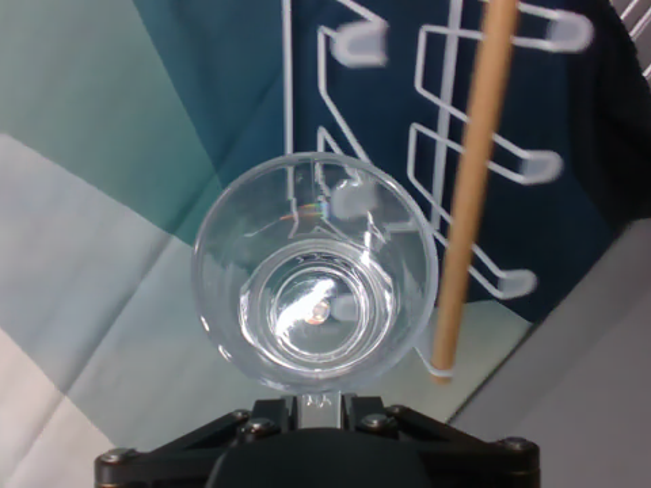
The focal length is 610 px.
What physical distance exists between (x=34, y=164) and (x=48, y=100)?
48mm

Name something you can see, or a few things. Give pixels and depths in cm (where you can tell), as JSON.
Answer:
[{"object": "rack", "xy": [396, 136], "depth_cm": 49.2}, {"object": "cup", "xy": [315, 271]}]

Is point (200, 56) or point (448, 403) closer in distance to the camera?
point (200, 56)

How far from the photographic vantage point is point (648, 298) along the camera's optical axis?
2.377 feet

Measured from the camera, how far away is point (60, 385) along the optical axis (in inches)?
20.73

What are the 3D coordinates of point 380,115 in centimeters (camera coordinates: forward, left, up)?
(48.0, -4.3, 10.1)

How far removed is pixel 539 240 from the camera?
59.0 centimetres

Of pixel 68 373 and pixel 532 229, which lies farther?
pixel 532 229

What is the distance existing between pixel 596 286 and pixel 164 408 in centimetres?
48.6

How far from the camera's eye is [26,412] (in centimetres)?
53.1

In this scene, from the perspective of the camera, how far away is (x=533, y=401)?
77.0 cm

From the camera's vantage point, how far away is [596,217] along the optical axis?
59.5 cm

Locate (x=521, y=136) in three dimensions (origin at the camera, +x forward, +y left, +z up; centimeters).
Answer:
(52.6, -16.8, 9.3)

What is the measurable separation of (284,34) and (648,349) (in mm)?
568

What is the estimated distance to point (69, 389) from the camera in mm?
531

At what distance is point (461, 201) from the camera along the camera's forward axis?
0.32 meters

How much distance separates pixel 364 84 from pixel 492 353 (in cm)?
33.4

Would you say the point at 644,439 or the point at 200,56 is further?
the point at 644,439
